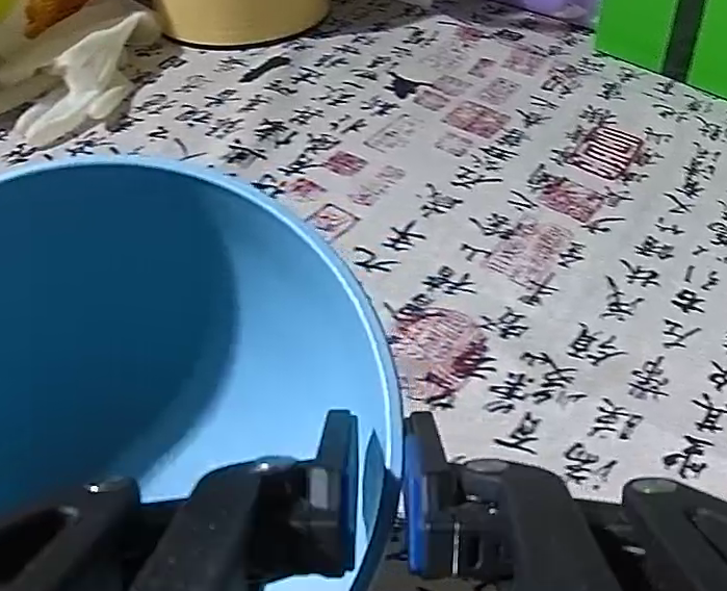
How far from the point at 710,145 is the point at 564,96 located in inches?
4.16

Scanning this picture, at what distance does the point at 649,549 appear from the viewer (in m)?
0.077

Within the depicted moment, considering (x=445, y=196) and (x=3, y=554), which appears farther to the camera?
(x=445, y=196)

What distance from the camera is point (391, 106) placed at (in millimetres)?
490

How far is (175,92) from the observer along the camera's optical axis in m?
0.500

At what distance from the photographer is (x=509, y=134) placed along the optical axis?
46.7cm

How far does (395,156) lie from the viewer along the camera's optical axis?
0.447 metres

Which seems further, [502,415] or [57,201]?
[502,415]

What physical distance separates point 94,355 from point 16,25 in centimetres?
39.8

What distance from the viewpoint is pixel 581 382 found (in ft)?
1.070

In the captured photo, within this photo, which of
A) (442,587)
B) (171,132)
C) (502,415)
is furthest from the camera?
(171,132)

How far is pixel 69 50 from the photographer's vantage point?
18.33 inches

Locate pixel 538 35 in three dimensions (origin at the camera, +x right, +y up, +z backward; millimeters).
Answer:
(136, 201, -570)

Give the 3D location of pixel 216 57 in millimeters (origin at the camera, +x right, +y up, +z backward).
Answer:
(-107, 171, -537)

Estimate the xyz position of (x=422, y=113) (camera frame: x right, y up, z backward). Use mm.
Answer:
(37, 115, -481)

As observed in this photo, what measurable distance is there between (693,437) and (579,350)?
0.067 metres

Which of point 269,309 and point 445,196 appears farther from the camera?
point 445,196

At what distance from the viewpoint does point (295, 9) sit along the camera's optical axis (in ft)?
1.799

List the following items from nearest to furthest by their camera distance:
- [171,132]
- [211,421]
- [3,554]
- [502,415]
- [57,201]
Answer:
[3,554] < [57,201] < [211,421] < [502,415] < [171,132]

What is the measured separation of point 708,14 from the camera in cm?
48.7

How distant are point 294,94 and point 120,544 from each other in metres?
0.448

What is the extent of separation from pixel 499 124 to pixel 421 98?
0.185 feet

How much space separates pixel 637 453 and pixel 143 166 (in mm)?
226
